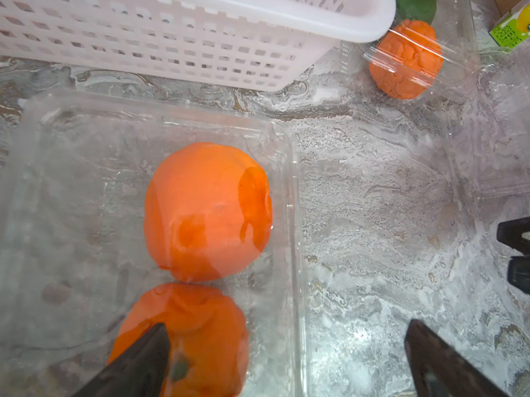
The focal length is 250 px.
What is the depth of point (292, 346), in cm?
17.8
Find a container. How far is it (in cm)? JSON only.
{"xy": [64, 242], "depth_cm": 14.9}
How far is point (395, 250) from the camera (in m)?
0.23
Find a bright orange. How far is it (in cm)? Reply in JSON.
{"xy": [207, 226], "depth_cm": 11.3}
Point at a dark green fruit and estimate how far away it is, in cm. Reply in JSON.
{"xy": [420, 6], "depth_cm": 25.2}
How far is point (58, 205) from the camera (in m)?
0.15
